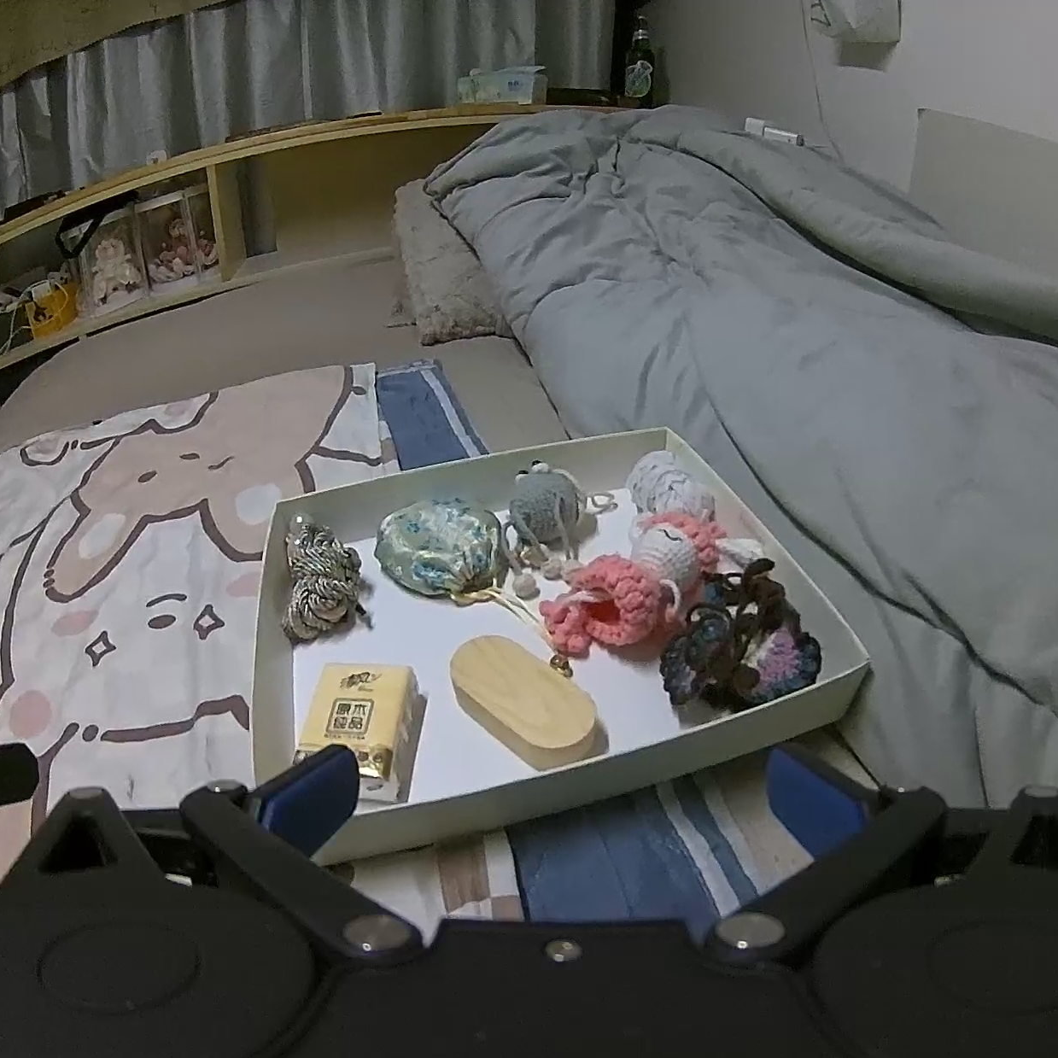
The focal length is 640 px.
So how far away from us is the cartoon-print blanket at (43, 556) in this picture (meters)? 0.451 m
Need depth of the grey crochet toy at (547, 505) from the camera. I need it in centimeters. 43.7 cm
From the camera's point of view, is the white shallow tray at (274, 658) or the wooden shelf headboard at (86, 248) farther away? the wooden shelf headboard
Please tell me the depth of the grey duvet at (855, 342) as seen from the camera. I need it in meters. 0.429 m
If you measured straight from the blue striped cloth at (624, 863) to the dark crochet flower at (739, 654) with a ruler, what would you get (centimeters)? 12.4 cm
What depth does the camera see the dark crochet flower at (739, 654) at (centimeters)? 32.8 cm
